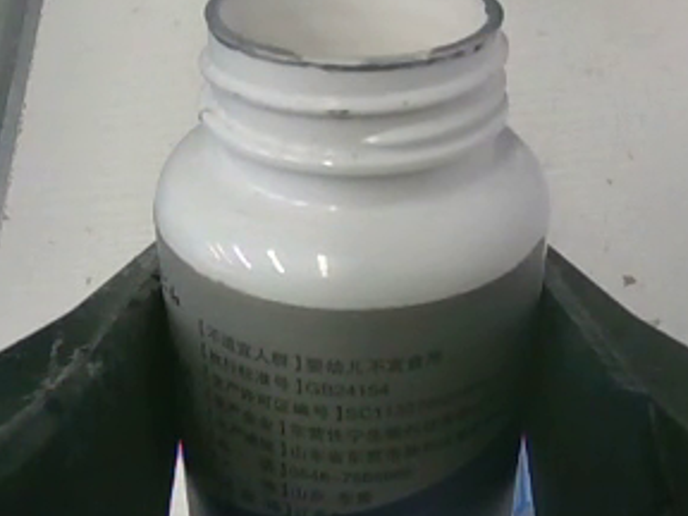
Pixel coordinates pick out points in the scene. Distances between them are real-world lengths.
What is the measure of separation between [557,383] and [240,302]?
0.136ft

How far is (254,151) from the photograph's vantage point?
0.10 meters

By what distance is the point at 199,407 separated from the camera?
0.393 ft

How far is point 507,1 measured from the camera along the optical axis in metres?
0.34

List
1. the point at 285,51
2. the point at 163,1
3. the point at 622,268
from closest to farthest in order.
1. the point at 285,51
2. the point at 622,268
3. the point at 163,1

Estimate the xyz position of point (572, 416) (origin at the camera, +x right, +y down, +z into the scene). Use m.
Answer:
(0.026, 0.018, 0.110)

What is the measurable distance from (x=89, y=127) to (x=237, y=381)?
27.8 centimetres

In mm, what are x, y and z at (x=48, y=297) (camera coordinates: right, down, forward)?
(-108, 14, 347)

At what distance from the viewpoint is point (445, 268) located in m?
0.10

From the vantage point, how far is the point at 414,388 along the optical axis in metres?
0.11

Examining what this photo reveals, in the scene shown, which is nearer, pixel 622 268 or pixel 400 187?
pixel 400 187

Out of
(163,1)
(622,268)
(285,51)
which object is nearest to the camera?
(285,51)

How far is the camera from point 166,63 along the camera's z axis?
0.37 meters

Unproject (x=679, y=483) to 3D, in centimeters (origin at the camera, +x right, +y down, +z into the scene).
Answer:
(2.6, 1.8, 7.4)

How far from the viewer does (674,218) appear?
0.30 m

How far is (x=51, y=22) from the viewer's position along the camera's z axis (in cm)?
38.8

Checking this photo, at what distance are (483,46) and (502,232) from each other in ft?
0.07

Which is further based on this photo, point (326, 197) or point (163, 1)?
point (163, 1)

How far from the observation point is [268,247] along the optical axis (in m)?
0.10

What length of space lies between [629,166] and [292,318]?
0.780ft

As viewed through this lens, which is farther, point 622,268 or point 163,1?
point 163,1

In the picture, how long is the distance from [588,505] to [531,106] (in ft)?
0.80

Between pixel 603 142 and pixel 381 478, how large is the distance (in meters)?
0.23
